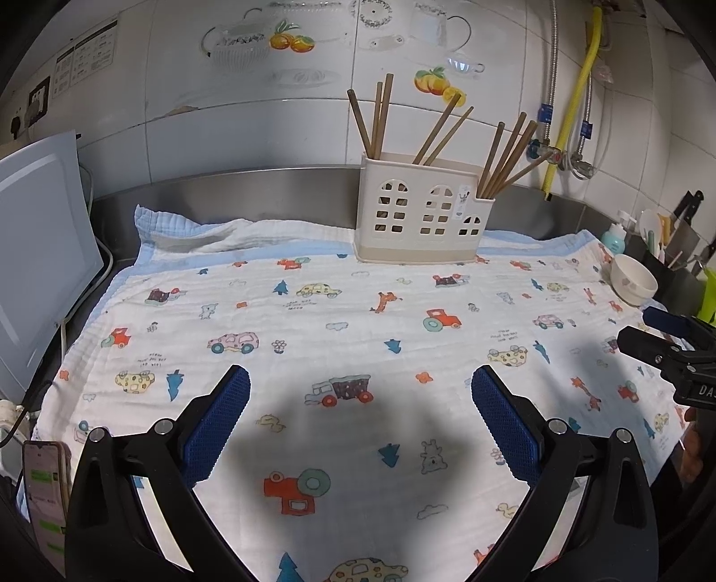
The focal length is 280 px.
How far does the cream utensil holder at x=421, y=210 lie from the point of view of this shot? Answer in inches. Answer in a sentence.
The range from the camera to the cream utensil holder at x=421, y=210 is 13.4 in.
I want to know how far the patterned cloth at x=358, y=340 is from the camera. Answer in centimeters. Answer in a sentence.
Measured from the camera, the patterned cloth at x=358, y=340 is 26.2 cm away.
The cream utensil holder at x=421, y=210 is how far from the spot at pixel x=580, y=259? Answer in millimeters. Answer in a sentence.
Measured point to point, the spot at pixel x=580, y=259 and the cream utensil holder at x=421, y=210 are 434 mm apart.
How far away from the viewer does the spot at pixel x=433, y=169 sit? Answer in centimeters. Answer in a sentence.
The estimated depth of the spot at pixel x=433, y=169 from the camera is 30.5 cm.
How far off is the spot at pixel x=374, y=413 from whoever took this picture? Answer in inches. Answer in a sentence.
The distance between the lens and the spot at pixel x=374, y=413 is 7.8 in.
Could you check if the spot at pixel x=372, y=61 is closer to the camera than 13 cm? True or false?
false
